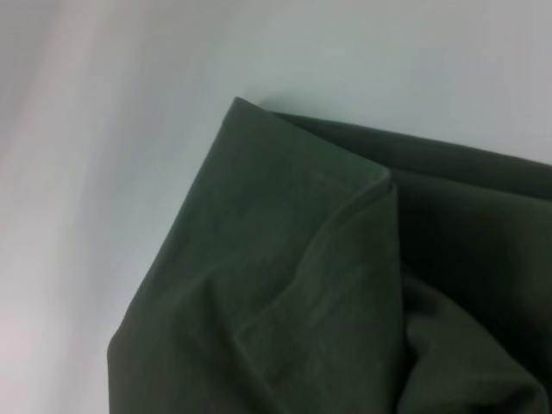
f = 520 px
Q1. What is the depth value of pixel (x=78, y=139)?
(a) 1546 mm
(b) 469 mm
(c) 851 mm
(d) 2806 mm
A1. b

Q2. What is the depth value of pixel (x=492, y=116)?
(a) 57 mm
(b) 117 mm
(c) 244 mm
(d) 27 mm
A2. c

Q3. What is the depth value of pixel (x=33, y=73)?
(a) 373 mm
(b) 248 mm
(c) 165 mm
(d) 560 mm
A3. d

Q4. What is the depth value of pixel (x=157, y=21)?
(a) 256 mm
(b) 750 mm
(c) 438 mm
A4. c

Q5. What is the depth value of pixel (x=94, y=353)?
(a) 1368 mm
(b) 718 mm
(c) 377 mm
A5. c

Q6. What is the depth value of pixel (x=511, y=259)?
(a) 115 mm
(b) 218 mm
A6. b

